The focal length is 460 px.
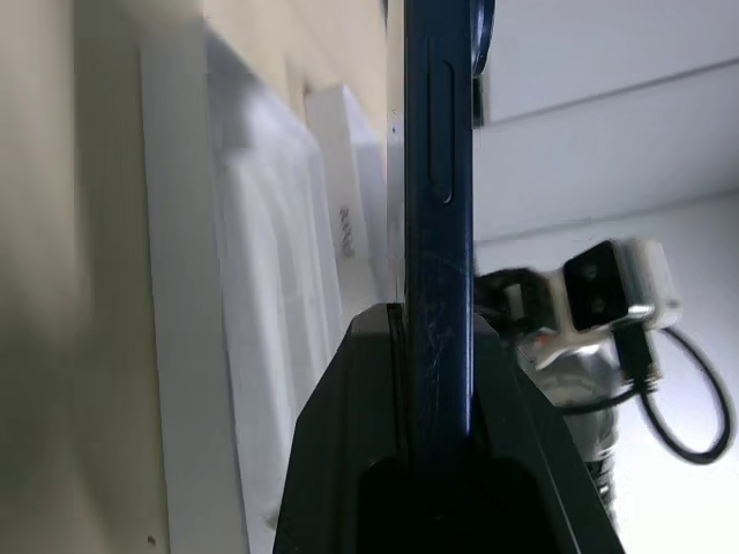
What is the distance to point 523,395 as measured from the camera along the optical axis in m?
0.069

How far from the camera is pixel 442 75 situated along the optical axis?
6.7 centimetres

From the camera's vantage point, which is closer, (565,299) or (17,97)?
(17,97)

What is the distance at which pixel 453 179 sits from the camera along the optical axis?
65 mm

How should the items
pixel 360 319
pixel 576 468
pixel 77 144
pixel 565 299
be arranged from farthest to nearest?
pixel 565 299
pixel 77 144
pixel 360 319
pixel 576 468

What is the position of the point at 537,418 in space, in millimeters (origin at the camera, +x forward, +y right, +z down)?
(66, 24, 20)

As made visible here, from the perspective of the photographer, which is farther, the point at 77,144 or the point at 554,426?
the point at 77,144

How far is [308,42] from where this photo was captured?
1.184ft

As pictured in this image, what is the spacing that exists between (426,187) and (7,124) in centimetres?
10.1

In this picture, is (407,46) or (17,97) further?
(17,97)

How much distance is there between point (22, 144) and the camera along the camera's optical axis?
0.106 m

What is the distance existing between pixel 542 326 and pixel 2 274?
0.240m

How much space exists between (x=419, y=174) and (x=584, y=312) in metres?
0.219

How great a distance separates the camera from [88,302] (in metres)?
0.116

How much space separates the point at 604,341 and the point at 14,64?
0.888ft

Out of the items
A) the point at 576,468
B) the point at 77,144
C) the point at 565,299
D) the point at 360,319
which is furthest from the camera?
the point at 565,299

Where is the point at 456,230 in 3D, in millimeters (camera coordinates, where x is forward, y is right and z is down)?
(64, 12, -7)

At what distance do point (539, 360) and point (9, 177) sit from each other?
9.83 inches

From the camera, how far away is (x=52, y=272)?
106mm

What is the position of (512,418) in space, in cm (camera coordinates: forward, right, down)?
(6.3, 2.0, 1.9)

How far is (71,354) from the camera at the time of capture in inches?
4.25

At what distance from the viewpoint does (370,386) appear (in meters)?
0.068
